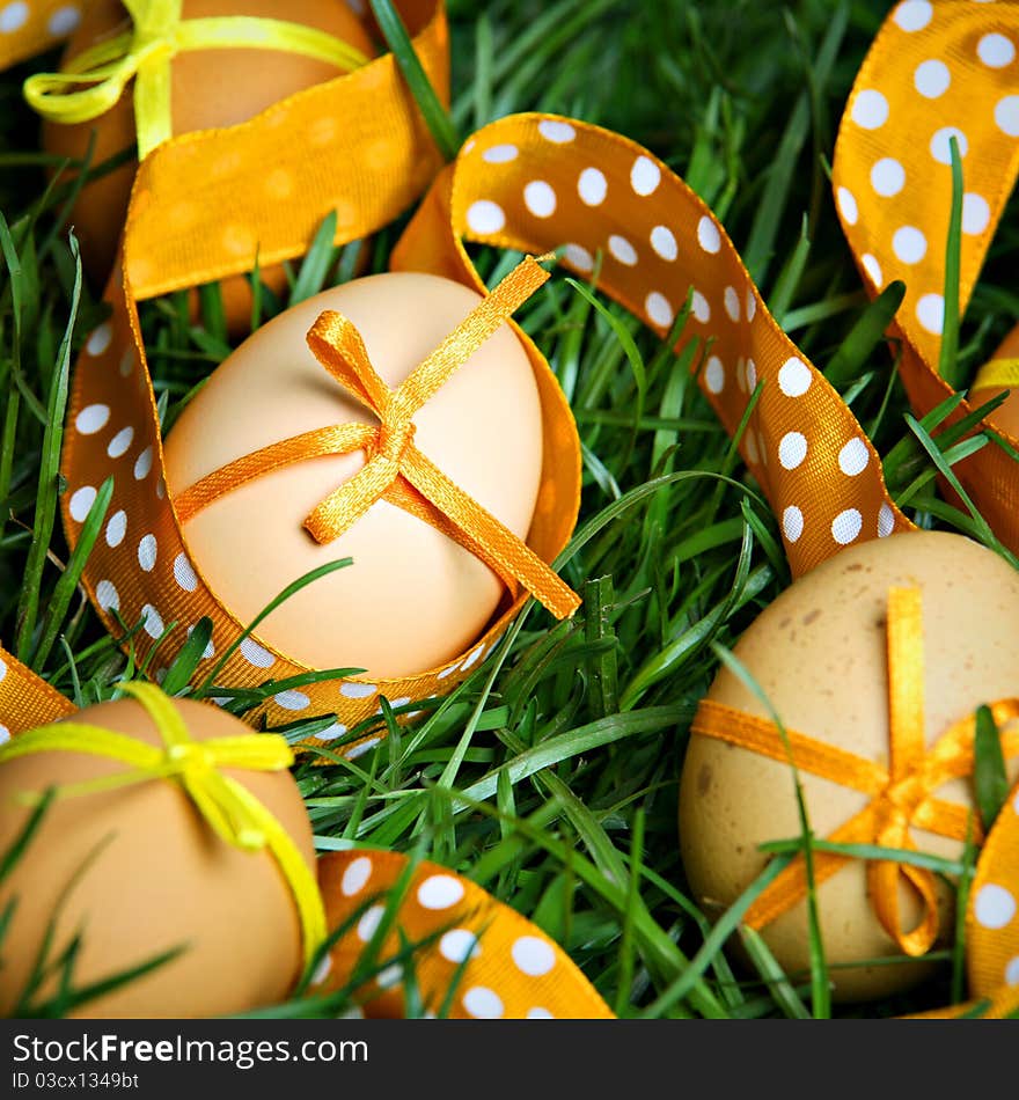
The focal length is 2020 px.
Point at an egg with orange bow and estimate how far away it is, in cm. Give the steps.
Pixel: (349, 460)
Endpoints: (290, 658), (439, 279)
Size in the image = √((439 - 290)² + (658 - 279)²) = 407 px
Physical size ≈ 4.9 cm
Depth = focal length · physical size / size in the image = 2020 · 4.9 / 407 = 24.3 cm
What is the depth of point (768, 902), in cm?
22.4
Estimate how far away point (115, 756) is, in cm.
21.1
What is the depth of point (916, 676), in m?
0.22
